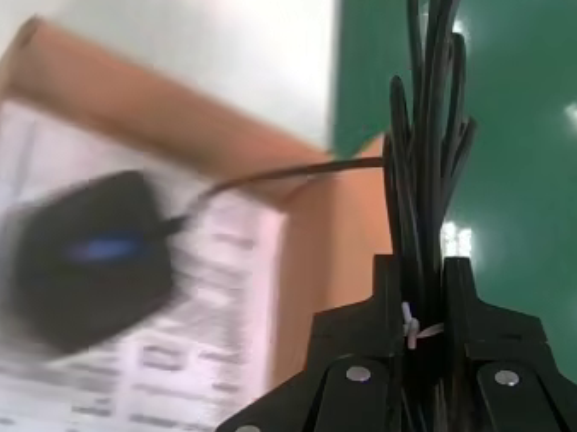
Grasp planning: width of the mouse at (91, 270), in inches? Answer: roughly 3.2 inches
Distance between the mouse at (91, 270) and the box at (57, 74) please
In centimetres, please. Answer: That's roughly 9.1 centimetres.
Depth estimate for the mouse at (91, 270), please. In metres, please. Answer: Approximately 0.350 metres.
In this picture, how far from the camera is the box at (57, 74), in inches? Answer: That's 13.4 inches.
